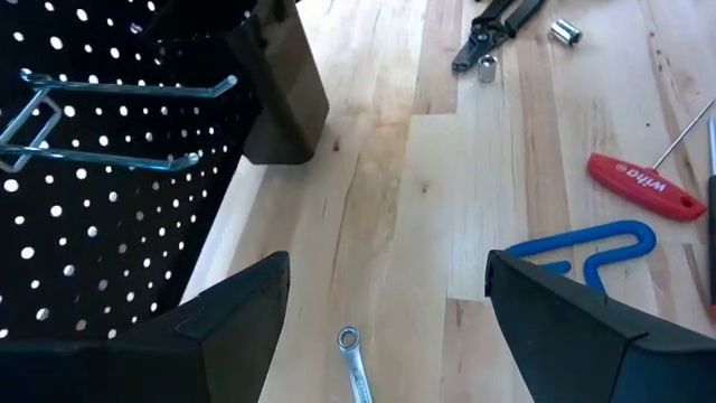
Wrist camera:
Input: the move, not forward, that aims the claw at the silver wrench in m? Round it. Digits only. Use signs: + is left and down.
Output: 0.02, 0.12
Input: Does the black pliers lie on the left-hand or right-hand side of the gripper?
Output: right
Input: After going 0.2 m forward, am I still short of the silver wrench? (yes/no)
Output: no
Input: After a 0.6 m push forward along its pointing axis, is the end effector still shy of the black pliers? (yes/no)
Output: no
